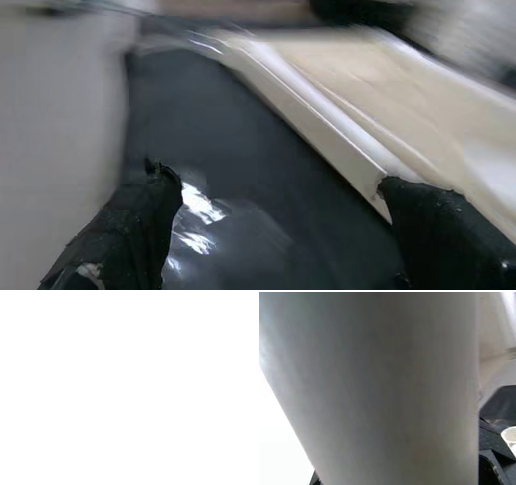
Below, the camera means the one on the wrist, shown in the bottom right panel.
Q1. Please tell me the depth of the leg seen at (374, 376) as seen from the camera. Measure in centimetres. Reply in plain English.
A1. The depth of the leg seen at (374, 376) is 4.5 cm.

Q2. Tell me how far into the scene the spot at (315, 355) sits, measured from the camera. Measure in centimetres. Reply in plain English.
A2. The camera is separated from the spot at (315, 355) by 4.4 cm.

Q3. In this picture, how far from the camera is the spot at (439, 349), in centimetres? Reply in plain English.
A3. The spot at (439, 349) appears at a camera distance of 4.6 cm.

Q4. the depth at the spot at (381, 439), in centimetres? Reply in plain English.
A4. Relative to the camera, the spot at (381, 439) sits at a depth of 5.3 cm.

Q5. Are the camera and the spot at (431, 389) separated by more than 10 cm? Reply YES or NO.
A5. NO

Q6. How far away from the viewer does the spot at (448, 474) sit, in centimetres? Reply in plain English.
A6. The image puts the spot at (448, 474) at a depth of 6.2 cm.

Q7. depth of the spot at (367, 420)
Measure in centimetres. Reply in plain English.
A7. The depth of the spot at (367, 420) is 5.0 cm.

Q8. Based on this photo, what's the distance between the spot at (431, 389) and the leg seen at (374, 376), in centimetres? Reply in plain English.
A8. Going straight from the spot at (431, 389) to the leg seen at (374, 376) covers 1.4 cm.

